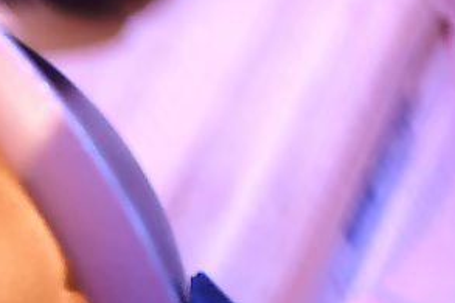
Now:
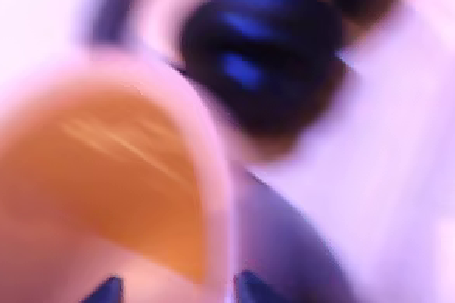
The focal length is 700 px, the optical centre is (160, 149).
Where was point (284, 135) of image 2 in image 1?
[107, 20]
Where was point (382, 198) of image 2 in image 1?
[203, 92]
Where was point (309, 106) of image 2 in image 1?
out of view
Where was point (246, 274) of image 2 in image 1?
on the gripper
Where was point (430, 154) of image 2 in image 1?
[258, 50]
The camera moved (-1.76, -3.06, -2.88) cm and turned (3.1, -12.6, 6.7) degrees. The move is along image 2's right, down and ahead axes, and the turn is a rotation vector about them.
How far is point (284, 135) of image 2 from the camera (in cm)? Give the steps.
Same point in image 1: (107, 20)
Lens distortion: small
With the camera's turn undone = (107, 20) rotated by (-3.1, 12.6, -6.7) degrees = (249, 56)
Disparity in y = 56 − 135 = -79 px
Pixels from centre = 56 − 149 = -93 px
Depth = (focal length × move down − pixels from centre × move ahead) / disparity = (700 × (-3.06) − (-93) × (-2.88)) / (-79) = (-2142 − 267.84) / (-79) = -2409.84 / (-79) = 30.5 cm
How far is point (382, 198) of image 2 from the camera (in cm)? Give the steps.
Same point in image 1: (203, 92)
Lens distortion: small
With the camera's turn undone = (203, 92) rotated by (-3.1, 12.6, -6.7) degrees = (356, 115)
Disparity in y = 115 − 198 = -83 px
Pixels from centre = 115 − 149 = -34 px
Depth = (focal length × move down − pixels from centre × move ahead) / disparity = (700 × (-3.06) − (-34) × (-2.88)) / (-83) = (-2142 − 97.92) / (-83) = -2239.92 / (-83) = 27.0 cm
